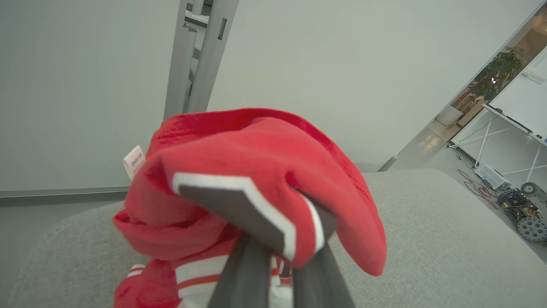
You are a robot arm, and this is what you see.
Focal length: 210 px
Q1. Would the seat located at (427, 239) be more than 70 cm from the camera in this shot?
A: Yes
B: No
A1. B: No

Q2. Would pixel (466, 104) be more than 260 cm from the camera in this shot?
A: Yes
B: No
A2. A: Yes

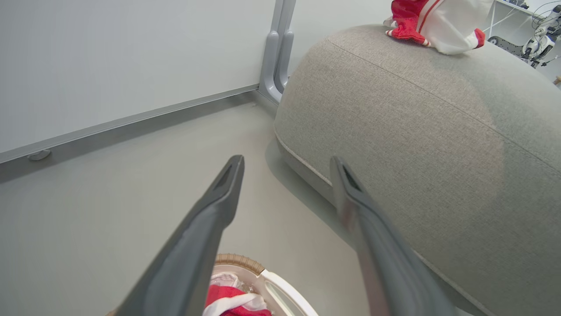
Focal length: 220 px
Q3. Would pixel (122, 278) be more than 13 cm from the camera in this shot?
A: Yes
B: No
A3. A: Yes

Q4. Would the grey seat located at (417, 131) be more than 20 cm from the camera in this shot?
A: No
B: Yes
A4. B: Yes

